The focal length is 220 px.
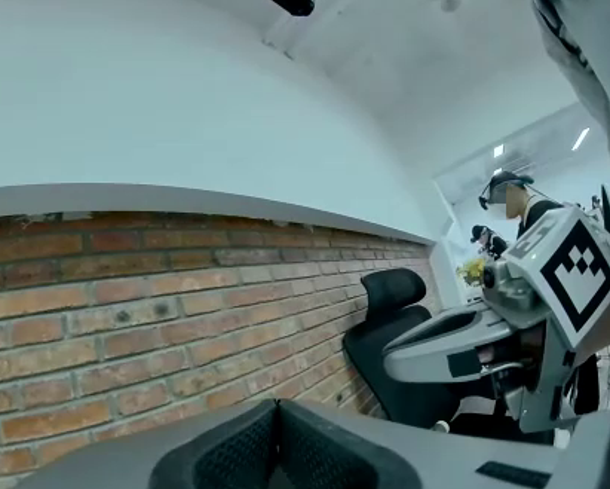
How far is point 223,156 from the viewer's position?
0.575 meters

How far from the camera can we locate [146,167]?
40.9 centimetres

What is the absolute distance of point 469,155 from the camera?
2.211 meters

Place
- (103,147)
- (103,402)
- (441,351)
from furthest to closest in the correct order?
1. (103,147)
2. (103,402)
3. (441,351)

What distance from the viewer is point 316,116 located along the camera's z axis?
1156 mm

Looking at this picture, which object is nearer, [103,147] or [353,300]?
[103,147]

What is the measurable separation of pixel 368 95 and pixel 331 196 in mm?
1993

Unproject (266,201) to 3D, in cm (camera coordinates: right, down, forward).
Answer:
(-10.8, -12.5, 64.4)

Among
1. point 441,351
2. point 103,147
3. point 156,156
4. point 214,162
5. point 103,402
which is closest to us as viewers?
point 441,351

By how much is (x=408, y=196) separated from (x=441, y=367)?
196.0cm

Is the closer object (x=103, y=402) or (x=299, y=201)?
(x=103, y=402)

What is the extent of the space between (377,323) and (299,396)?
487 millimetres

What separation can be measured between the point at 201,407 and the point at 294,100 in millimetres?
1289

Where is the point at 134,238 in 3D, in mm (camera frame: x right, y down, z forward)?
(-412, -31, 465)

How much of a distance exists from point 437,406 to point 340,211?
3.100 ft

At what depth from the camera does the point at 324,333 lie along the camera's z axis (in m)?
0.773

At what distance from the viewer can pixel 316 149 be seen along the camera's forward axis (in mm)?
978

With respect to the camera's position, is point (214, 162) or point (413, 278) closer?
point (214, 162)

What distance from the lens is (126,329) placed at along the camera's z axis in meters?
0.367

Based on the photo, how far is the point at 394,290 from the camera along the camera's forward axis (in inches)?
36.25

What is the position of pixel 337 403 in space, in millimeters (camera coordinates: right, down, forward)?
(131, 557, 674)

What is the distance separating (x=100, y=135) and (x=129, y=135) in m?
0.065

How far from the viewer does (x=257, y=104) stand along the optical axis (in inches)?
31.85
